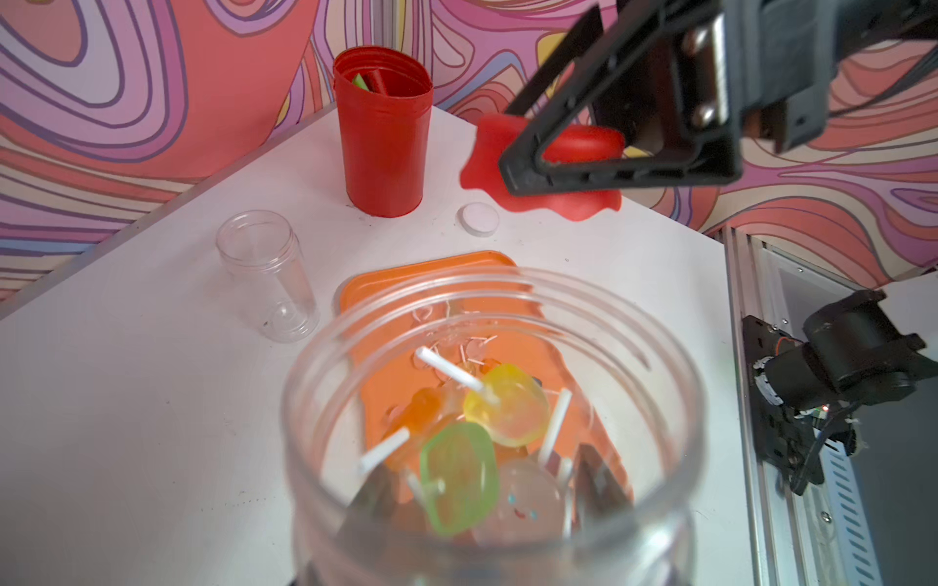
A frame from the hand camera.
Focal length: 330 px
[request] Measured side to side, is the red cup located at [386, 115] larger than 18 cm? (yes/no)
[reply] no
[request] What's the distance from my viewpoint to the red cup located at [386, 115], in centimetres?
[reply] 34.6
